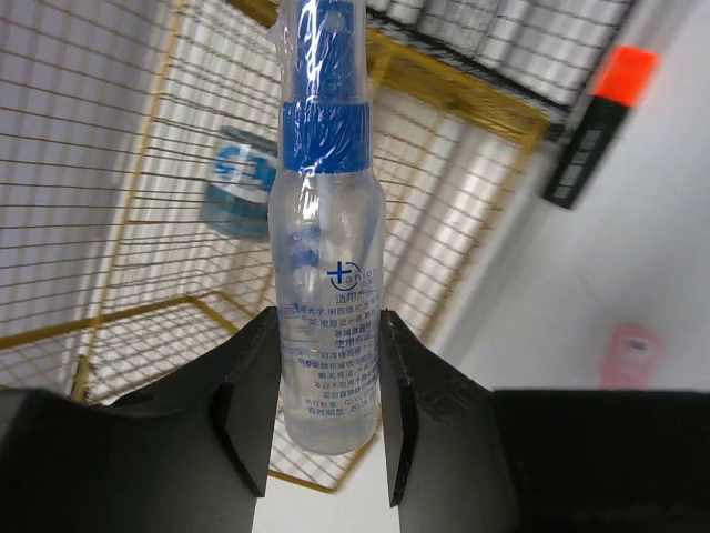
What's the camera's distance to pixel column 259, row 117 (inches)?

15.6 in

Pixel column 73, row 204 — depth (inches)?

18.6 in

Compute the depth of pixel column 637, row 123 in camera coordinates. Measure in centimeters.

28.6 cm

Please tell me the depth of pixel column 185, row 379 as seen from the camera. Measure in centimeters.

8.6 cm

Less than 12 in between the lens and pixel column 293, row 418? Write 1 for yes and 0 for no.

1

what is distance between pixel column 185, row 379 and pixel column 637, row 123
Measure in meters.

0.323 m

